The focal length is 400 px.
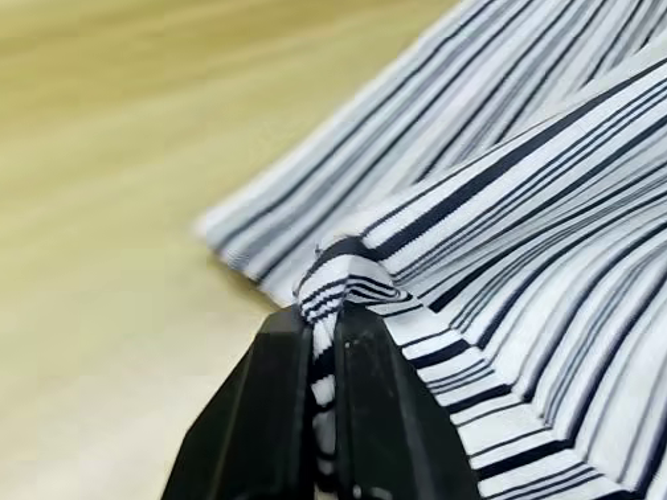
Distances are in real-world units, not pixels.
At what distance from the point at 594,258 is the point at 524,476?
7.3 cm

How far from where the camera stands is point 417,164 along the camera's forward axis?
17.5cm

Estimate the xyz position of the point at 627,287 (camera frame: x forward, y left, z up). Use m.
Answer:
(0.119, -0.089, -0.011)

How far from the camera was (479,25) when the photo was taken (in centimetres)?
24.3

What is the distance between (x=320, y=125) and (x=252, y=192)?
50 mm

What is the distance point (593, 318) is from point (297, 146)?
12.7 centimetres

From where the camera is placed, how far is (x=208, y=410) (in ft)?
0.205

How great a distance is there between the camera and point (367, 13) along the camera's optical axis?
9.28 inches

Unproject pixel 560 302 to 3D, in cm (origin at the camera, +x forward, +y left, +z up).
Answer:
(11.2, -6.4, -1.5)

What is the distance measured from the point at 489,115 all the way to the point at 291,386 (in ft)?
0.587

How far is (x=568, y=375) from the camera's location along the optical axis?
100mm

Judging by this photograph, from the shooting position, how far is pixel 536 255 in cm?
12.0

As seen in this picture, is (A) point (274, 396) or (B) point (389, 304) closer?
(A) point (274, 396)

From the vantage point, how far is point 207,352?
0.127 meters

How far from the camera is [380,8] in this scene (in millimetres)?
240

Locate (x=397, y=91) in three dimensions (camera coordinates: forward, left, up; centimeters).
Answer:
(20.3, -3.1, 7.6)

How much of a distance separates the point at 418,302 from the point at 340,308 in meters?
0.040

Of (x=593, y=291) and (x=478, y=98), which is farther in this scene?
(x=478, y=98)

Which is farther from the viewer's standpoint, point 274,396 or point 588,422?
point 588,422

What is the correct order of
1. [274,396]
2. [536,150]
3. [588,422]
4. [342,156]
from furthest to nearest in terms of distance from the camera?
[342,156]
[536,150]
[588,422]
[274,396]

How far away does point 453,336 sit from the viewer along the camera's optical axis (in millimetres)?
107

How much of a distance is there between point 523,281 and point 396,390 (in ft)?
0.227

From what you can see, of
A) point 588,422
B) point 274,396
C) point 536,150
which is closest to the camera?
point 274,396
